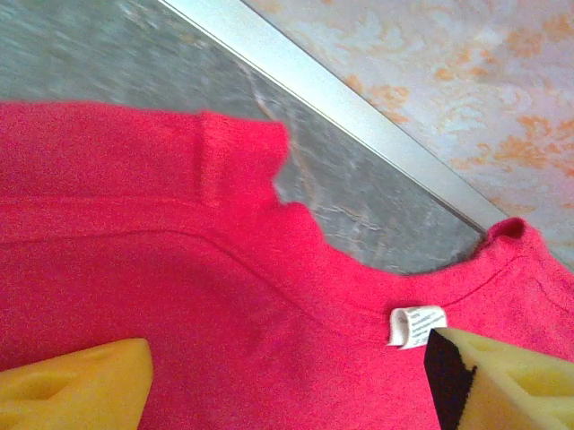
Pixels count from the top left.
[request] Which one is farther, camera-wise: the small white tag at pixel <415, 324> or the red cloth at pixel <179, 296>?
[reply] The small white tag is deeper.
